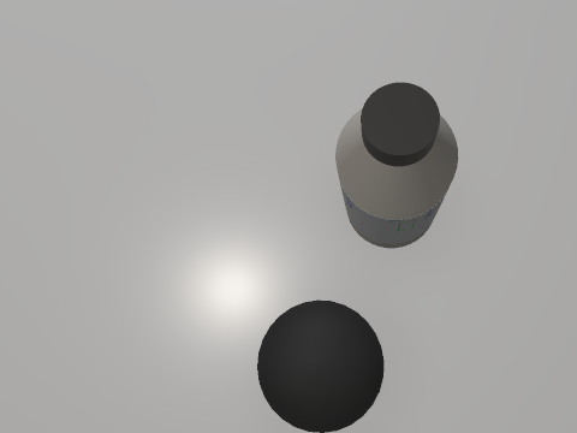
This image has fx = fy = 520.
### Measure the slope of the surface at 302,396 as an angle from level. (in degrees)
25 deg

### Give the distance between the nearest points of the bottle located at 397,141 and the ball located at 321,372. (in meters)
0.04 metres

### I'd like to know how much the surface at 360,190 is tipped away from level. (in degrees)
61 deg

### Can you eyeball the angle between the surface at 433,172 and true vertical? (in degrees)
30 deg

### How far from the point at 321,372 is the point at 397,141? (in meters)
0.11 metres

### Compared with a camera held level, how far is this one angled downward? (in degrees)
74 deg

